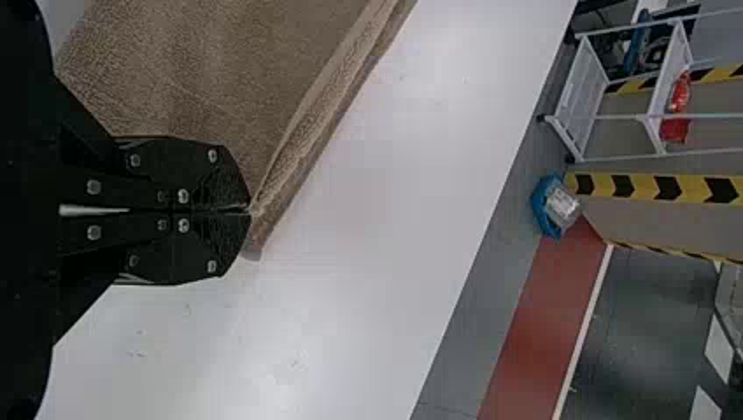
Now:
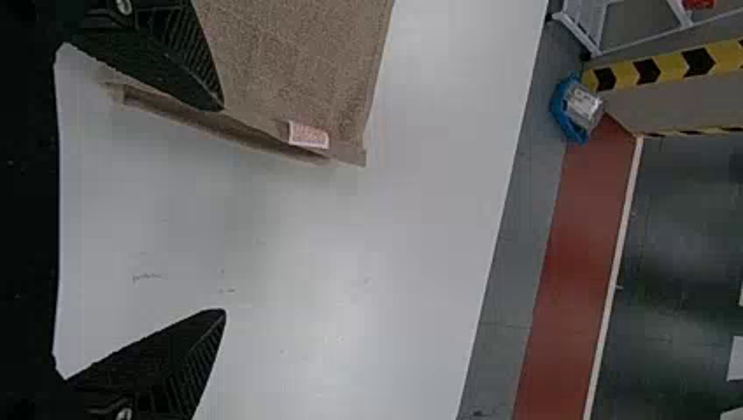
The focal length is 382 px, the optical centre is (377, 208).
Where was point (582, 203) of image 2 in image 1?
[548, 298]
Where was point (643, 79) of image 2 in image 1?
[619, 192]
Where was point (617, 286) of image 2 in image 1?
[571, 388]
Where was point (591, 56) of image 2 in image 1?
[574, 161]
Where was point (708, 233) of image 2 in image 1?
[664, 349]
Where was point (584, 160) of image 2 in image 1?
[555, 255]
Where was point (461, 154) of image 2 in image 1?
[421, 248]
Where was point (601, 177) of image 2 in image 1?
[570, 275]
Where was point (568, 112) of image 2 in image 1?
[547, 208]
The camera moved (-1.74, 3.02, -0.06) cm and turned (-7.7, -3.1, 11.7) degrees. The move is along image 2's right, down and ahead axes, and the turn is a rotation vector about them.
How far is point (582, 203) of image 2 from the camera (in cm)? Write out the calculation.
In image 1: (548, 298)
Lens distortion: small
Corrected for the turn = (548, 298) rotated by (7.7, 3.1, -11.7) degrees = (580, 208)
Disparity in y = 208 - 203 = 5 px, too small to triangulate
Depth by eye ≈ 214.9 cm
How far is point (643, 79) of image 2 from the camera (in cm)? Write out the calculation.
In image 1: (619, 192)
Lens distortion: small
Corrected for the turn = (619, 192) rotated by (7.7, 3.1, -11.7) degrees = (641, 84)
Disparity in y = 84 - 79 = 5 px, too small to triangulate
Depth by eye ≈ 183.0 cm
